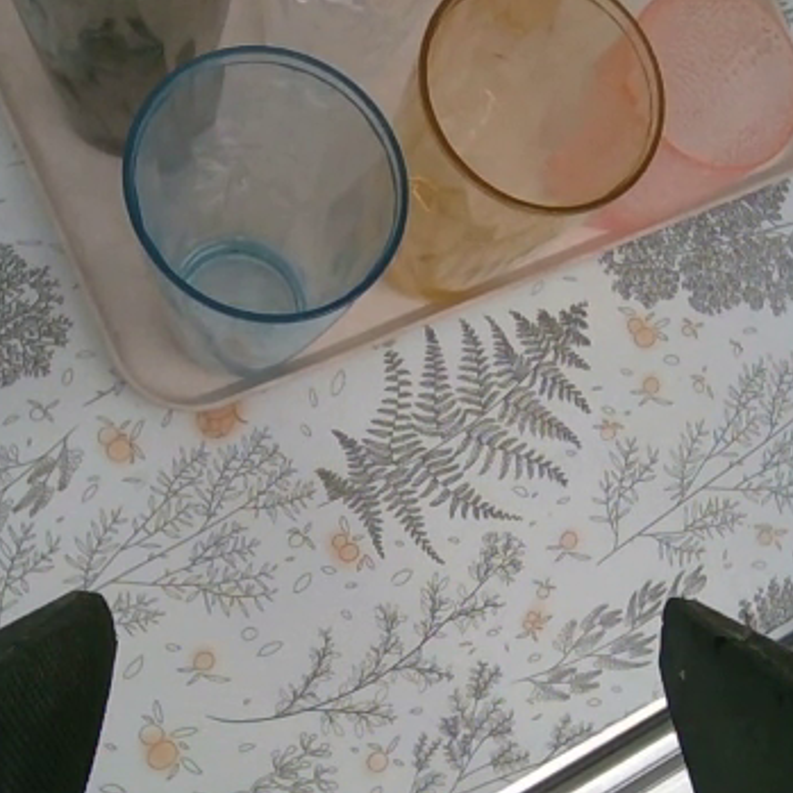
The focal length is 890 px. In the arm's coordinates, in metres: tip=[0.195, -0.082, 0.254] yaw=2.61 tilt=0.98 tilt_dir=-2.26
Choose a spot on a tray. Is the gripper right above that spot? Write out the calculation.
Tray: pixel (78, 176)
Going straight down, the gripper lands at: (268, 597)
Error right in the picture ≈ -0.084 m
Error up in the picture ≈ 0.182 m
Picture right, in the arm's axes = (cos(yaw), sin(yaw)) = (cos(2.61), sin(2.61)) = (-0.862, 0.507)
Picture up, in the arm's axes = (-sin(yaw), cos(yaw)) = (-0.507, -0.862)
Move = error right · picture right + error up · picture up = -0.084 · (-0.862, 0.507) + 0.182 · (-0.507, -0.862) = (-0.020, -0.199) m
New position = tip + move = (0.195, -0.082) + (-0.020, -0.199) = (0.175, -0.281) m
Length of the move = √((-0.020)² + (-0.199)²) = 0.200 m
Lined up (within 0.02 m)? 0.200 ≥ 0.02, so no
